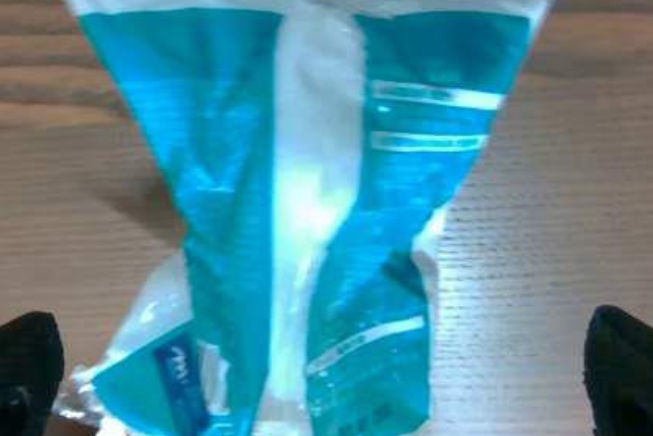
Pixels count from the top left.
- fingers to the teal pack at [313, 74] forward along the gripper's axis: 4 centimetres
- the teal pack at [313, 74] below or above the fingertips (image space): above
